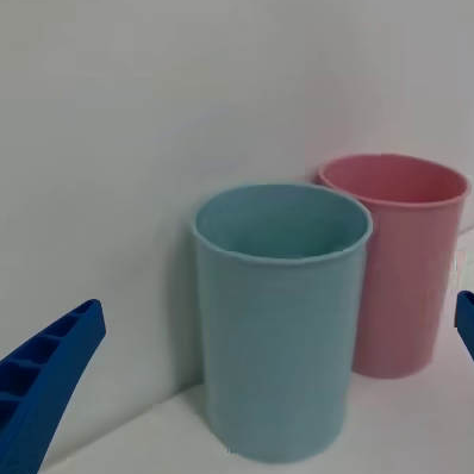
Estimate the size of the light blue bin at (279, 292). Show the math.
True span ~ 26.5 cm
Edge pixels: (282, 185), (282, 461)
Span in pixels = 461 - 185 = 276 px
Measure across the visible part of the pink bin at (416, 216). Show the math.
True span ~ 25.9 cm
Edge pixels: (389, 153), (427, 363)
Span in pixels = sqrt((427 - 389)**2 + (363 - 153)**2) = 213 px
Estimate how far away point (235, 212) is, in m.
0.48
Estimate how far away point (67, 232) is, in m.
0.39
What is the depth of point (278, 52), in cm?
47.7
